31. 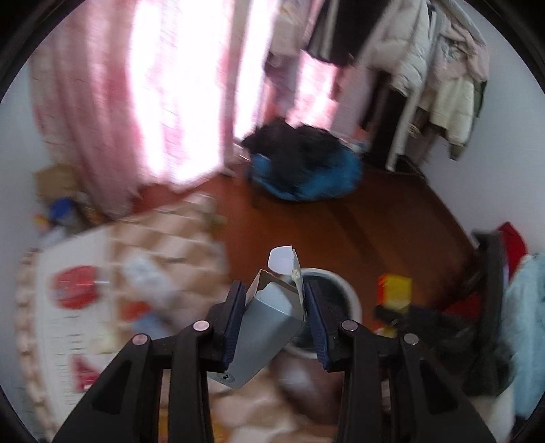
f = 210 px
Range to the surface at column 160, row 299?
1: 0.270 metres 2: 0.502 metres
1: 0.270 metres

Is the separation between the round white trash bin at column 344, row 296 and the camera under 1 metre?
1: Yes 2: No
1: Yes

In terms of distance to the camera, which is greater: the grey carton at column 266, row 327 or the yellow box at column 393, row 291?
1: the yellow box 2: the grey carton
1: the yellow box

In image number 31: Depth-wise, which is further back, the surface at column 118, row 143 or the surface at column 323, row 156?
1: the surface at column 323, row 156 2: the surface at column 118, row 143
1: the surface at column 323, row 156

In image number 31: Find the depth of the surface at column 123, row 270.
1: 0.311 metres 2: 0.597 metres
1: 0.311 metres

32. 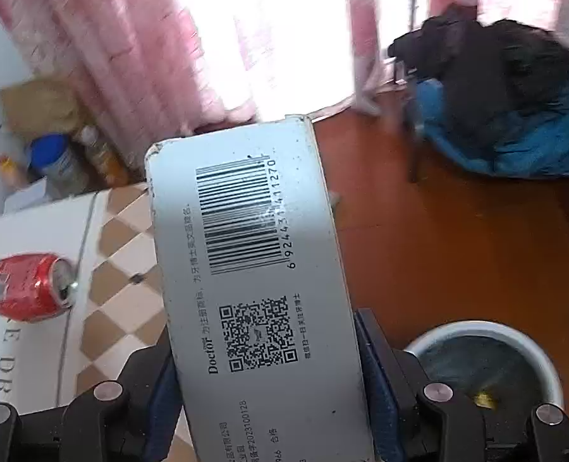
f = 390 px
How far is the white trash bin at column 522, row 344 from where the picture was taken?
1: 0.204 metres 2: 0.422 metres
2: 0.422 metres

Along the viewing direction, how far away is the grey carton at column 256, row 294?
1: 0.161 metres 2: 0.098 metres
2: 0.098 metres

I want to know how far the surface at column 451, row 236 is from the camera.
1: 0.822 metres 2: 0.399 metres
1: 0.822 metres

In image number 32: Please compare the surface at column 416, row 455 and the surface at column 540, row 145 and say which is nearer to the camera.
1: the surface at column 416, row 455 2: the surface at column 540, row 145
1: the surface at column 416, row 455

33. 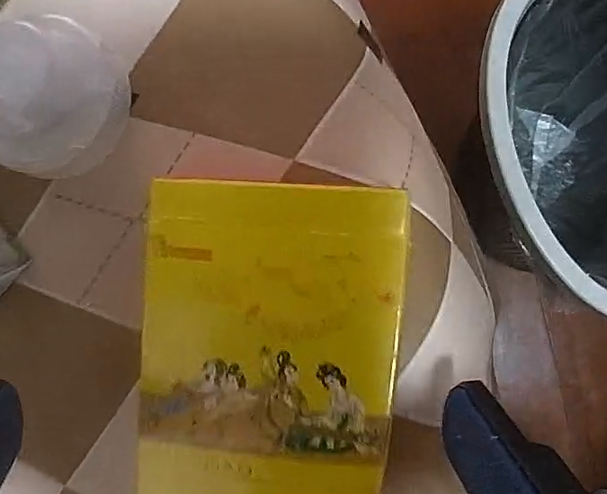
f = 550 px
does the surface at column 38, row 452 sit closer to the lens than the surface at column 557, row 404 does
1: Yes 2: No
1: Yes

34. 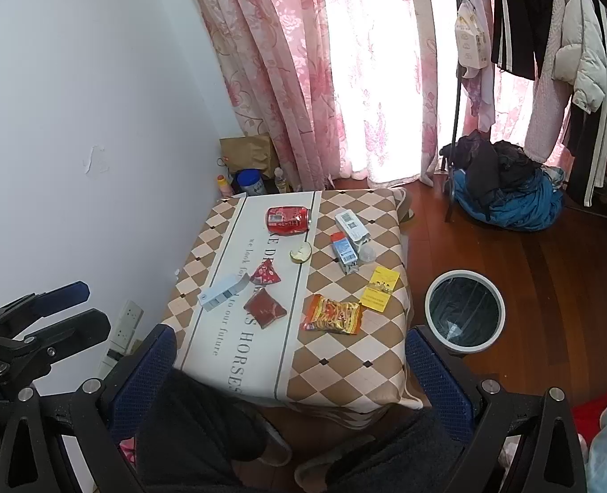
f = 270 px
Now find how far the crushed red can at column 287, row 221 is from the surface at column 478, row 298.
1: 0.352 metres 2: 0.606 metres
2: 0.606 metres

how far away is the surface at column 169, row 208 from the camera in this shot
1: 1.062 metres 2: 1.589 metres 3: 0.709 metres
1: 1.062 metres

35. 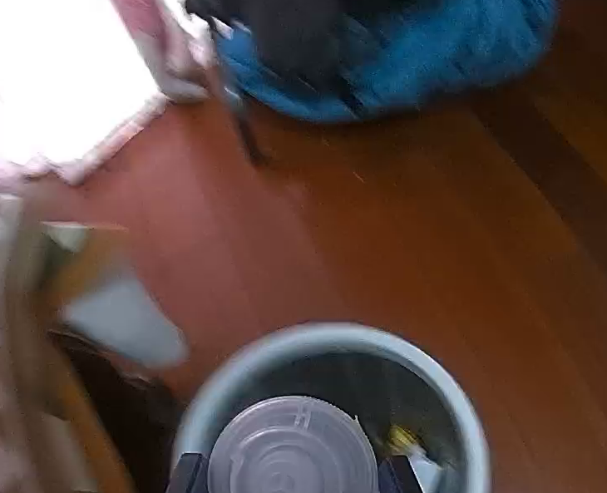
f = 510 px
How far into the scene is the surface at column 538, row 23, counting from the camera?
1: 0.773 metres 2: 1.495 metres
1: 0.773 metres

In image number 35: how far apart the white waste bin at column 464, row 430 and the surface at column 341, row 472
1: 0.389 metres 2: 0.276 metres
2: 0.276 metres

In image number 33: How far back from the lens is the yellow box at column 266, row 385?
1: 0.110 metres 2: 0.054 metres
1: 0.110 metres

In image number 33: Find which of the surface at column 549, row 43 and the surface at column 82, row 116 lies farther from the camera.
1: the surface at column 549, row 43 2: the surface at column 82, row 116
1: the surface at column 549, row 43

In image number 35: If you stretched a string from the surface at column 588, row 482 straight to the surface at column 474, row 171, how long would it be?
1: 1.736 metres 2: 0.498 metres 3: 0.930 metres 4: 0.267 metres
2: 0.498 metres

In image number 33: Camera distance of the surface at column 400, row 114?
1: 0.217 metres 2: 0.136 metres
2: 0.136 metres

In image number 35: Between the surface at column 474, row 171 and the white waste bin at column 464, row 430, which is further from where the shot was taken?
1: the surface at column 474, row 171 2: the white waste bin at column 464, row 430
1: the surface at column 474, row 171

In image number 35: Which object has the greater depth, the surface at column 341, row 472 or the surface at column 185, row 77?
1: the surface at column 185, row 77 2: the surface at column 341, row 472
1: the surface at column 185, row 77

